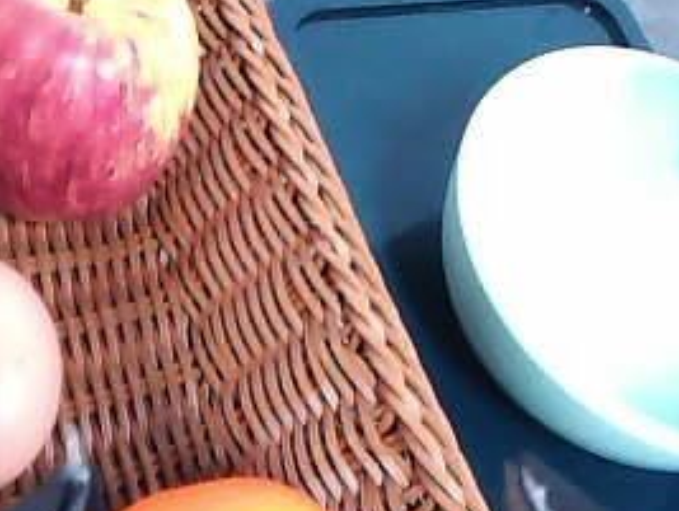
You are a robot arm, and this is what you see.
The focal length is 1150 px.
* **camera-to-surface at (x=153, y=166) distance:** 12 inches
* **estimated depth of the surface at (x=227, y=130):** 13 inches
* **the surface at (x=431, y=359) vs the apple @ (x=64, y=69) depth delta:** 4 inches
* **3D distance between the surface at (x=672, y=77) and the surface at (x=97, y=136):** 8 inches
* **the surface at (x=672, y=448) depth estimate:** 12 inches
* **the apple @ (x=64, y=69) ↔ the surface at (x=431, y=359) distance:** 6 inches
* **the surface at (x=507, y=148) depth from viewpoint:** 15 inches
